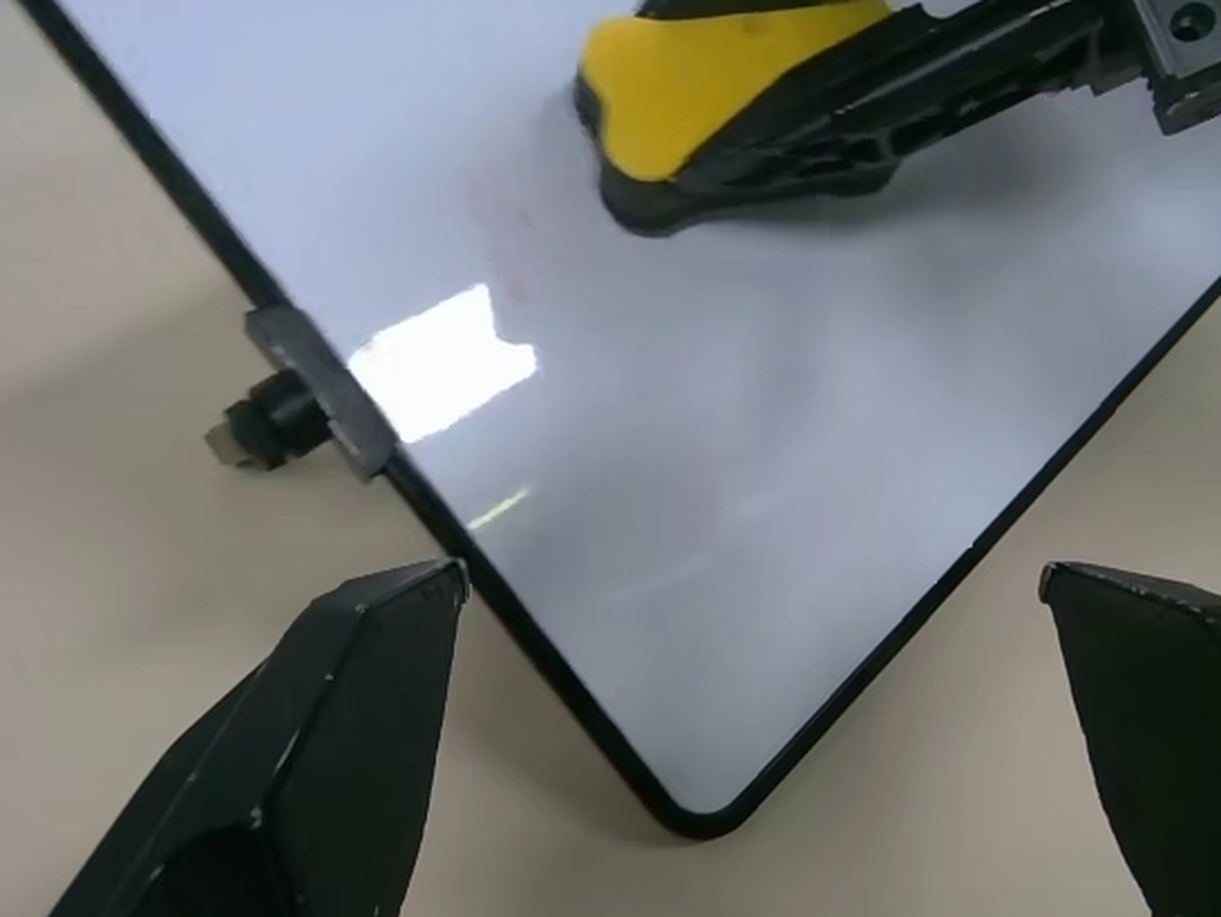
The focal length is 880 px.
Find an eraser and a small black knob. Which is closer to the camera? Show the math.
Eraser: at (721, 77), depth ~ 16.0 cm
Small black knob: at (251, 423), depth ~ 12.5 cm
Depths: 12.5 < 16.0
Answer: small black knob
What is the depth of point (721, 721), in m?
0.159
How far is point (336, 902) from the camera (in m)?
0.067
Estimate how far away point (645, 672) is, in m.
0.154
